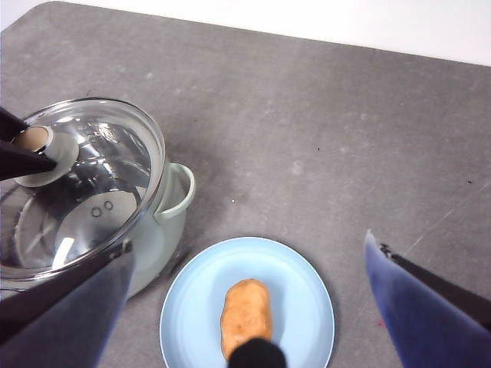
How far forward along the approach axis does the steamer seen at (165, 223) sit relative to the gripper's fingertips?
About 9.6 inches.

Which is closer to the end-of-arm tool, the plate seen at (307, 307) or the potato seen at (245, 317)?
The potato.

Is the steamer seen at (165, 223) leftwards compared to the claw? Write 1 for yes and 0 for no.
1

